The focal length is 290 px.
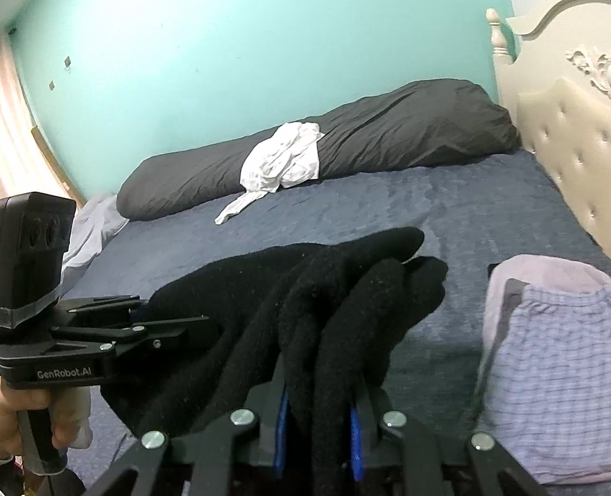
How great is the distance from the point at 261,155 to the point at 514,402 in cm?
106.8

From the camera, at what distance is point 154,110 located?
1.32 m

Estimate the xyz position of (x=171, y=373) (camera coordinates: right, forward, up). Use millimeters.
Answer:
(-79, 146, -71)

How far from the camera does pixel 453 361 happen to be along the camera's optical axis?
405mm

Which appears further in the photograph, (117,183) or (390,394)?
(117,183)

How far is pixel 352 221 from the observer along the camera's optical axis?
2.673 ft

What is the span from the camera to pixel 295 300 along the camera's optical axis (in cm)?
11.1

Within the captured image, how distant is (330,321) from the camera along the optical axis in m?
0.10

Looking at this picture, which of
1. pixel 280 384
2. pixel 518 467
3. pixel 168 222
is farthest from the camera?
pixel 168 222

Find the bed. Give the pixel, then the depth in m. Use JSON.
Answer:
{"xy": [486, 209], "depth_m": 0.674}

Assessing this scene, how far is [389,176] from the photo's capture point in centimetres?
95.0

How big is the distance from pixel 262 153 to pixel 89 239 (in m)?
1.14

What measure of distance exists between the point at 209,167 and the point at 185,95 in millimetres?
476

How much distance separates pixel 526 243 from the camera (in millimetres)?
530

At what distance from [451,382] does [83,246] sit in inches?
69.40

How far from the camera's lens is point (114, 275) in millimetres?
1047

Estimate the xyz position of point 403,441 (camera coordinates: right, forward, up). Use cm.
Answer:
(2.6, 6.1, -5.0)

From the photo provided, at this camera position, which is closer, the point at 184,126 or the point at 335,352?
the point at 335,352
